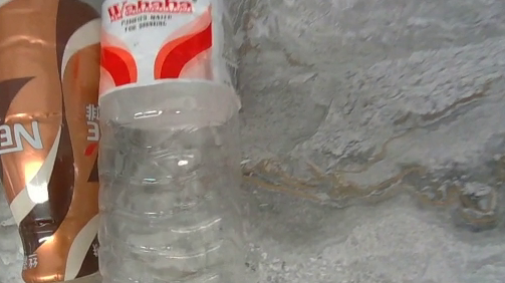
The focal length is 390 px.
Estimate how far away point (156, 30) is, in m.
0.169
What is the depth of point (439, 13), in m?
0.216
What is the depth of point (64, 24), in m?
0.183
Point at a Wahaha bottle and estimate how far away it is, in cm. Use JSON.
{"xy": [172, 256], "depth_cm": 16.7}
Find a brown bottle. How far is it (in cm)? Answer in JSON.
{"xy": [40, 33], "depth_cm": 17.7}
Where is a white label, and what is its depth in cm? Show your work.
Location: (164, 33)
Opposite edges: (101, 43), (223, 34)
Apparent size = √((223 − 101)² + (43 − 34)²) = 122 px
Actual size ≈ 5.5 cm
Depth = focal length × actual size / apparent size = 390 × 5.5 / 122 = 17.6 cm
